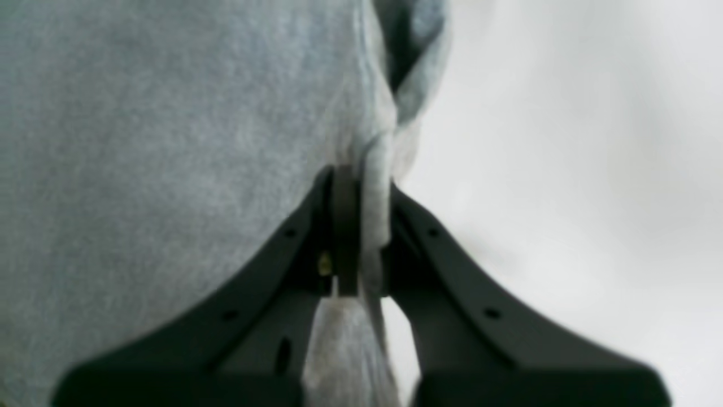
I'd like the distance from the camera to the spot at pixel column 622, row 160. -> About 0.141 m.
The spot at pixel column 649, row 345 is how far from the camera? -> Depth: 0.140 m.
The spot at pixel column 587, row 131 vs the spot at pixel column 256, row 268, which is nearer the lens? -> I'd say the spot at pixel column 256, row 268.
